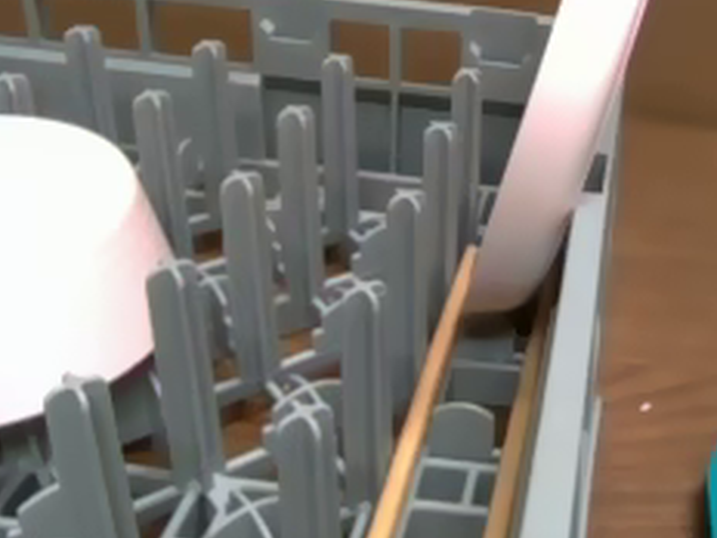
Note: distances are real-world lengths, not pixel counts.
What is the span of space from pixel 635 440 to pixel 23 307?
202 millimetres

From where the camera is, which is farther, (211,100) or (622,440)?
(211,100)

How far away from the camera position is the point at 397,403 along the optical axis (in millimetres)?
350

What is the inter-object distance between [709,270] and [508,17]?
5.83 inches

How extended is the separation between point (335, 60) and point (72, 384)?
0.725 ft

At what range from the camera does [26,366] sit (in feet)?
0.972

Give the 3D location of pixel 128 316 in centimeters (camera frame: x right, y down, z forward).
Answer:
(-6.4, 1.4, 31.3)

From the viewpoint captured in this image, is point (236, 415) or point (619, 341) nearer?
point (236, 415)

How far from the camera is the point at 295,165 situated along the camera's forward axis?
1.231ft

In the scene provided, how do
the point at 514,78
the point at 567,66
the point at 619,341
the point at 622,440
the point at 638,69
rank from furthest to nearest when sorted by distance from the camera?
the point at 638,69 > the point at 514,78 > the point at 619,341 > the point at 622,440 > the point at 567,66

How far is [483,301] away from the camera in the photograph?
322 mm

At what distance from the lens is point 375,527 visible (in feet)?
0.912

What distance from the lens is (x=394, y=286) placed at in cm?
32.9

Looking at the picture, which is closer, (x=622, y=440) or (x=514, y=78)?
(x=622, y=440)

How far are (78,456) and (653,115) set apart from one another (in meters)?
0.439

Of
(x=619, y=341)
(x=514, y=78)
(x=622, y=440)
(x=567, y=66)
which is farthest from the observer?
(x=514, y=78)

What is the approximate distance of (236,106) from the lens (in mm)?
491

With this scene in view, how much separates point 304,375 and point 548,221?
130 millimetres

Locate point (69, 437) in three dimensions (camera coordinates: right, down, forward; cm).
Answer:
(-6.2, 3.8, 24.6)

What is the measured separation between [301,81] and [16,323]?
219mm

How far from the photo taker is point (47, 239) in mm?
297

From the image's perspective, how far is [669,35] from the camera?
562 mm

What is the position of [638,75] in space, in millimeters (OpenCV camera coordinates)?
(166, -116, 580)
